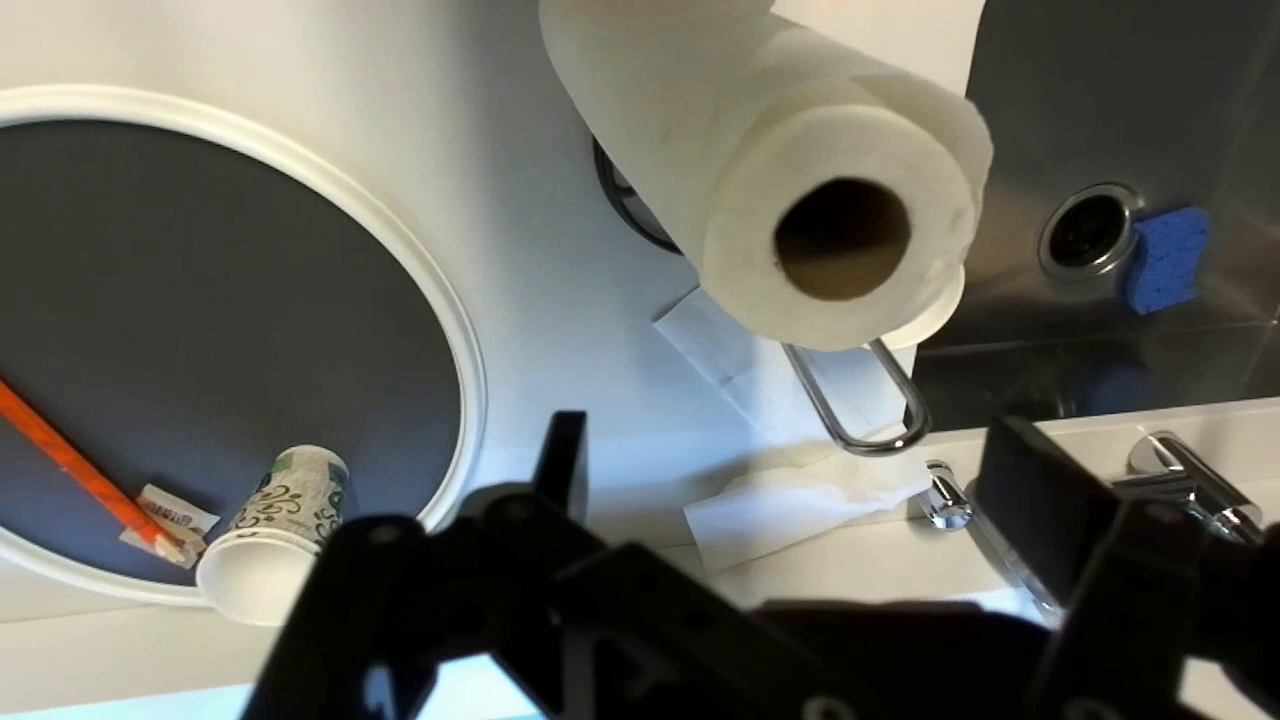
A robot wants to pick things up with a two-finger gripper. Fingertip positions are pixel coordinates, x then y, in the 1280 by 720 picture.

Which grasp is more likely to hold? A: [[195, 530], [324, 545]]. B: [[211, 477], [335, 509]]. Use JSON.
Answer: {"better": "A", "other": "slips"}

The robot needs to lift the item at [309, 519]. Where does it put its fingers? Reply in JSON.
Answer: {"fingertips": [[197, 529], [317, 553]]}

